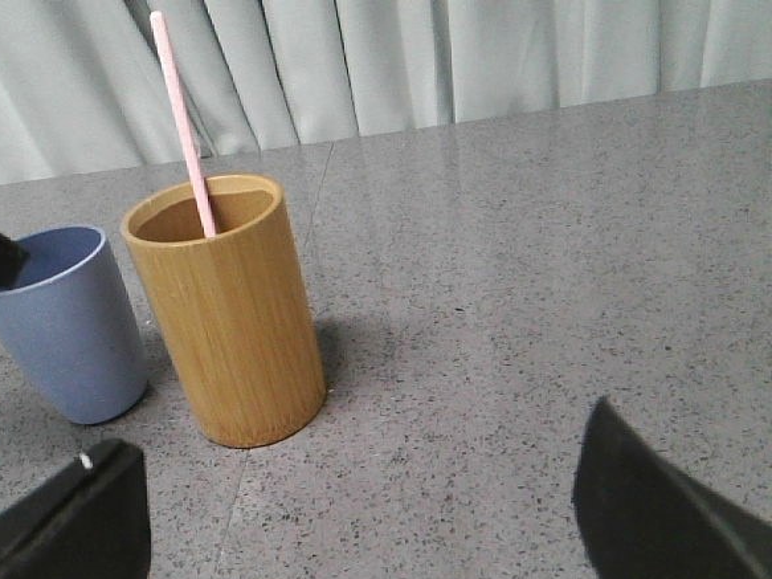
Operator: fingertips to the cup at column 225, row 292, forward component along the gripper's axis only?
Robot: 19.2 cm
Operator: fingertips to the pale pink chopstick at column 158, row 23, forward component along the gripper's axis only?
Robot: 25.9 cm
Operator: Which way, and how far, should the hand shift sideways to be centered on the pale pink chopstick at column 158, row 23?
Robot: left 9.8 cm
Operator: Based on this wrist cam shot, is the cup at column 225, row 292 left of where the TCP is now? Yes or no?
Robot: yes
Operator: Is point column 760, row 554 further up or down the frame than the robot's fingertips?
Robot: down
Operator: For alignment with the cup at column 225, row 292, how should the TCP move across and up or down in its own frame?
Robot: left 6.0 cm and down 3.3 cm
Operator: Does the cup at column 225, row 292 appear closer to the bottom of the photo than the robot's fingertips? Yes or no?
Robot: no
